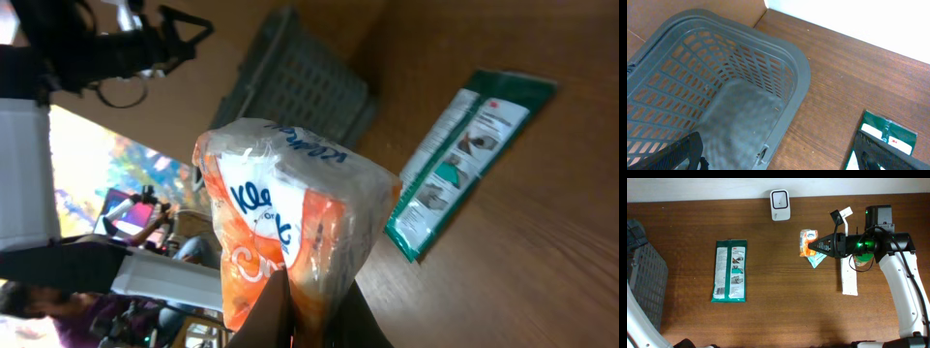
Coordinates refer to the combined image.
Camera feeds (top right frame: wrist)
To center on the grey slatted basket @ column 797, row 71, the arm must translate right.
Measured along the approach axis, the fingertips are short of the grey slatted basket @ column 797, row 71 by 13.7 centimetres.
